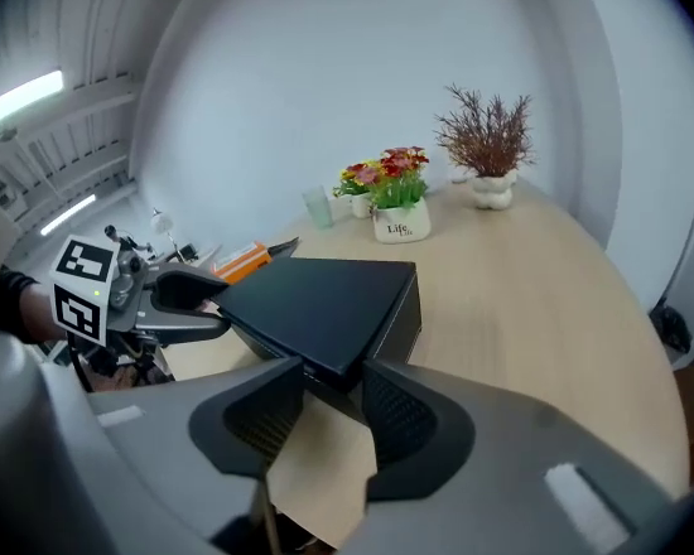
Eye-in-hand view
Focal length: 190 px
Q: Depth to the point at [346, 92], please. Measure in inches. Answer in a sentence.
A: The camera is separated from the point at [346, 92] by 23.9 inches.
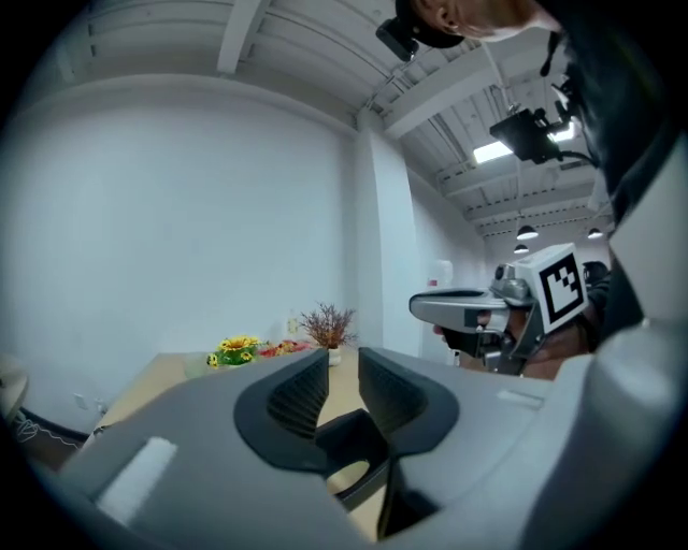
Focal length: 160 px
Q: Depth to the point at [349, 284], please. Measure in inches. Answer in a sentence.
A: The camera is separated from the point at [349, 284] by 47.1 inches.
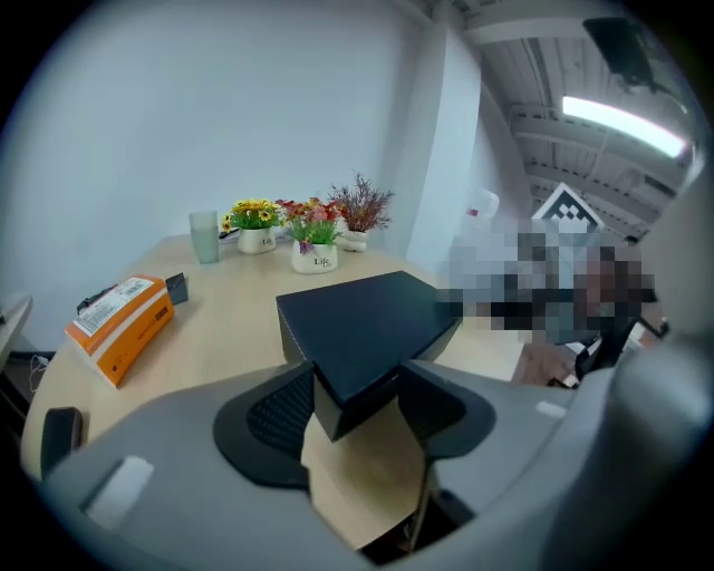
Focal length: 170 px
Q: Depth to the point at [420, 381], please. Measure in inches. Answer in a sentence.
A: The camera is separated from the point at [420, 381] by 2.7 inches.
